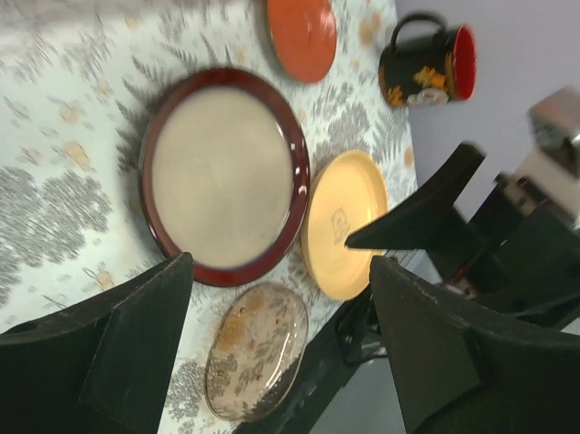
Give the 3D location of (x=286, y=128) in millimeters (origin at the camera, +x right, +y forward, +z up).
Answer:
(-4, 385, 94)

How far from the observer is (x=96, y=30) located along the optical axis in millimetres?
251

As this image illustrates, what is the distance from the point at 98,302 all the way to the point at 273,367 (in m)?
0.37

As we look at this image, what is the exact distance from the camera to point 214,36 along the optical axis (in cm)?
32.5

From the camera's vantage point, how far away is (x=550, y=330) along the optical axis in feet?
0.25

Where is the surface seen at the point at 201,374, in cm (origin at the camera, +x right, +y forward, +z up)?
(-8.6, 34.5, -15.3)

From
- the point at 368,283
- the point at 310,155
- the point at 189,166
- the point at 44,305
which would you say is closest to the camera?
the point at 44,305

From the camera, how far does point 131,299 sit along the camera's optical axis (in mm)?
94

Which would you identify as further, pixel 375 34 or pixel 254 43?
pixel 375 34

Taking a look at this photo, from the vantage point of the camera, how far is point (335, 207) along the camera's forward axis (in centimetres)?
48.9

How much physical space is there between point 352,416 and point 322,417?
0.10m

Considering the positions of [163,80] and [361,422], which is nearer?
[163,80]

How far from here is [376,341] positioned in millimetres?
572

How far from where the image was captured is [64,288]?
0.813 ft

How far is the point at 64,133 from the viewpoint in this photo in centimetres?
24.0

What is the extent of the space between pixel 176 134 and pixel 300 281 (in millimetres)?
239

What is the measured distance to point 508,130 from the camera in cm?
60.7

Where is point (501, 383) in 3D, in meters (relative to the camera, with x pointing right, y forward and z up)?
(0.036, 0.061, -0.028)

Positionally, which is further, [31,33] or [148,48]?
[148,48]

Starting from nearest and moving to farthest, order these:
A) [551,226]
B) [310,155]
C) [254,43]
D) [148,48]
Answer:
[551,226]
[148,48]
[254,43]
[310,155]

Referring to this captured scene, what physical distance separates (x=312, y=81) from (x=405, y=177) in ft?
1.05

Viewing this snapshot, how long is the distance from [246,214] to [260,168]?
5.2cm

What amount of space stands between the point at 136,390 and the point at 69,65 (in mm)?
234
